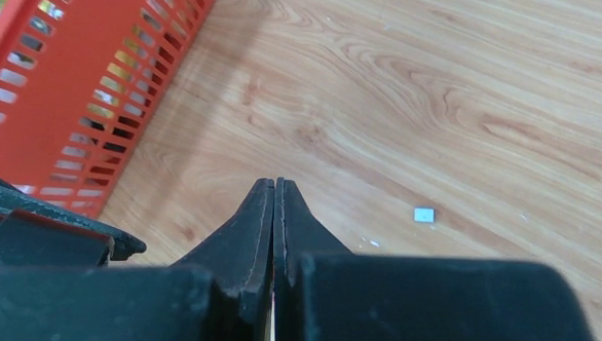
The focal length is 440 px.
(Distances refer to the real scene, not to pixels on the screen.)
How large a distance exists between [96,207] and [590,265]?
1.600 ft

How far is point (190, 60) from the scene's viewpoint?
1.709ft

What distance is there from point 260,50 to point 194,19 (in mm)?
89

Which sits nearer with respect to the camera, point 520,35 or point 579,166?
point 579,166

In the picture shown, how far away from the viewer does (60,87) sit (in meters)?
0.37

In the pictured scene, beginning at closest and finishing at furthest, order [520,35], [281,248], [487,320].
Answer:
[487,320]
[281,248]
[520,35]

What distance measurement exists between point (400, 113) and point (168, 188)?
26.6cm

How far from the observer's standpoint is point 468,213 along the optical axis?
40.4 centimetres

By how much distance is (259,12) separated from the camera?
50.4cm

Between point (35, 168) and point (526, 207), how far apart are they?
43.8 centimetres

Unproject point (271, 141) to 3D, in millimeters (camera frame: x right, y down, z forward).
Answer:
(-32, -32, 471)

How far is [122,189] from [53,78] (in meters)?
0.19

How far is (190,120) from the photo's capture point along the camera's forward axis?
1.656 ft

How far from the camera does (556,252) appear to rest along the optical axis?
38.0 cm

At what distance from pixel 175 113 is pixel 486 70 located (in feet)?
1.11

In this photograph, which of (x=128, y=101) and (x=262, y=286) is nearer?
(x=262, y=286)

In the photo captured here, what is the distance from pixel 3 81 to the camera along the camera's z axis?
31.7 centimetres

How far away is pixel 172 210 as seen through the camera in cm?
49.0

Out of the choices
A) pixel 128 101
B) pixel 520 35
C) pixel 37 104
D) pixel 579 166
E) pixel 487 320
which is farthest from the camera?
pixel 128 101

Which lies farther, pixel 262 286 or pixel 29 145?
pixel 29 145

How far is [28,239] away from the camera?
7.7 cm

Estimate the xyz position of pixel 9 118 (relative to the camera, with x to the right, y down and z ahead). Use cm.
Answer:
(-23.6, -4.2, 33.7)

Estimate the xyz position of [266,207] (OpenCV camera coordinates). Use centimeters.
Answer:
(-0.9, 0.9, 11.2)
